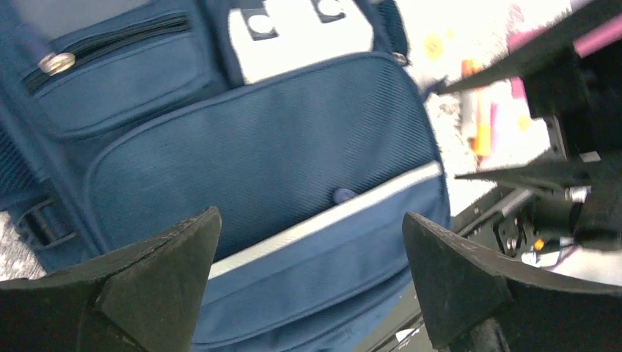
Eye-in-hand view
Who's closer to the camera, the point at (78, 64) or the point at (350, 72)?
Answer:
the point at (78, 64)
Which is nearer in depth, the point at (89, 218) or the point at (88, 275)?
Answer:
the point at (88, 275)
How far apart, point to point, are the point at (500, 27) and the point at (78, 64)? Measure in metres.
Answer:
roughly 0.579 m
